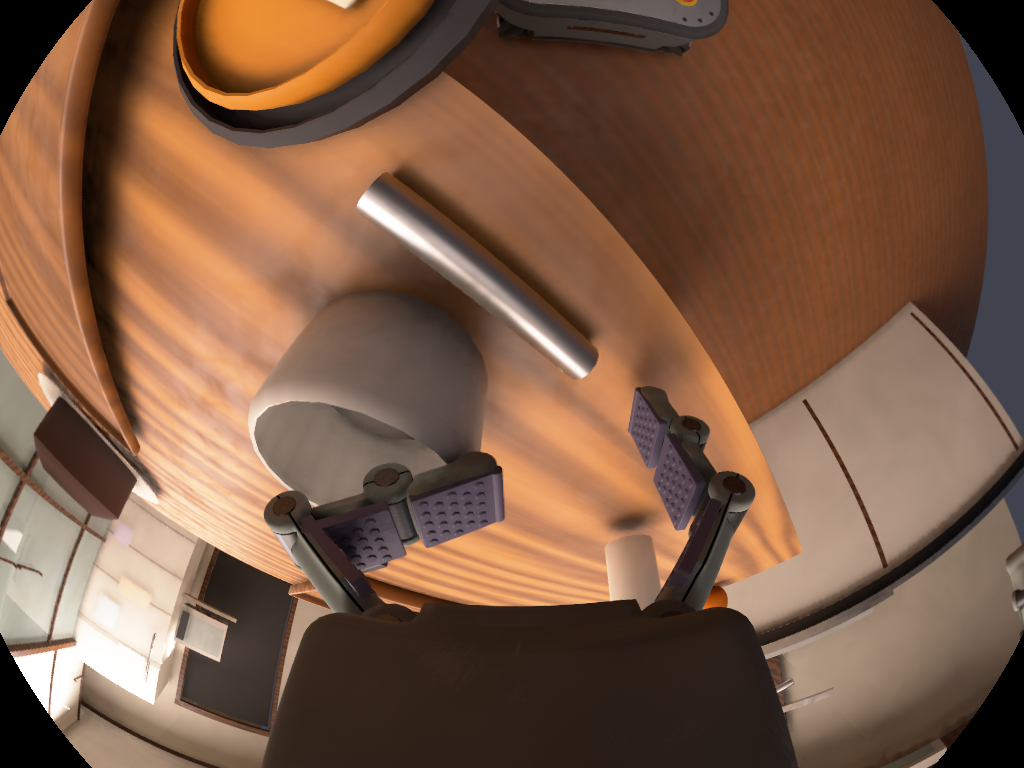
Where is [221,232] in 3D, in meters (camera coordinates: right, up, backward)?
(-0.124, 0.064, -0.099)

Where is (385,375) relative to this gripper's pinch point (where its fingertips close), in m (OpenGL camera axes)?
(-0.041, 0.017, 0.046)

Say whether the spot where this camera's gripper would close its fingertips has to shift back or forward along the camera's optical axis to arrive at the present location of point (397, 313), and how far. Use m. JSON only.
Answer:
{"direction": "back", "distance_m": 0.025}

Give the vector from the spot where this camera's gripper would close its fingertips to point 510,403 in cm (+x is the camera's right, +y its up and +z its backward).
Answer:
(-0.6, 0.5, -2.4)

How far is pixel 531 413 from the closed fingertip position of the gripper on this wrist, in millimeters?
28

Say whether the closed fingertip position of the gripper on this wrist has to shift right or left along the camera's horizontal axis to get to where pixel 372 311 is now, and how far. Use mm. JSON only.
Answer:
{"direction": "left", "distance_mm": 54}

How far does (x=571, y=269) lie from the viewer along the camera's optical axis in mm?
116

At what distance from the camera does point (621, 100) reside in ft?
1.845

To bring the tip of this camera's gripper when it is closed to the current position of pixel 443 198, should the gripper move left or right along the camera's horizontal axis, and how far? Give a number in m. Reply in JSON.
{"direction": "left", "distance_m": 0.027}

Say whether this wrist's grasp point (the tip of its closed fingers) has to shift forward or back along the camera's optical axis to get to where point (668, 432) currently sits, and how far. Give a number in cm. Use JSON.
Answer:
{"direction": "back", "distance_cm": 2.3}

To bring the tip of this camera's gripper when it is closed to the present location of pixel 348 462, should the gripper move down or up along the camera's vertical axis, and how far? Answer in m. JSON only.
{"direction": "down", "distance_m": 0.026}

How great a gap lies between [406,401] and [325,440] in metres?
0.092

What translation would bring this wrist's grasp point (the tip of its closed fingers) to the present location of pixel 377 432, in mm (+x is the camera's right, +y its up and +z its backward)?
(-79, -12, -39)

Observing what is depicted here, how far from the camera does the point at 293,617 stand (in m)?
2.371

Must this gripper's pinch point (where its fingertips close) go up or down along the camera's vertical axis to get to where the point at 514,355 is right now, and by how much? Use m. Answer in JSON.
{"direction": "up", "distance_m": 0.026}

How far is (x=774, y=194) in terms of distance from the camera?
2.143ft

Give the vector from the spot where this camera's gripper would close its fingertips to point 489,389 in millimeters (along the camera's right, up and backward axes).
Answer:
(-15, 12, -18)

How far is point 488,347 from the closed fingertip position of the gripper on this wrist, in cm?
3.3

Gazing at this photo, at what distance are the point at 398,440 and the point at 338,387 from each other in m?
0.101

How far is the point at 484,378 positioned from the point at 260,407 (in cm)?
8.8
